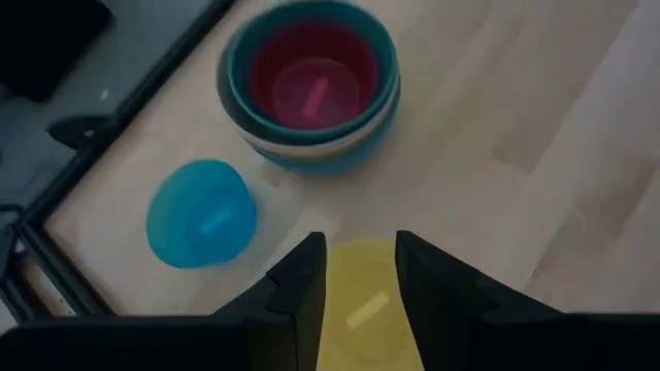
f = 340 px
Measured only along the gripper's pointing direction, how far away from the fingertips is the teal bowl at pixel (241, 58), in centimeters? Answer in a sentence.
For the fingertips to be even with the teal bowl at pixel (241, 58), the arm must advance 23.5 centimeters.
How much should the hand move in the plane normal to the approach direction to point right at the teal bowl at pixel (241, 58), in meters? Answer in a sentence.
The in-plane displacement from the gripper axis to the teal bowl at pixel (241, 58) amounts to 0.095 meters to the left and 0.064 meters up.
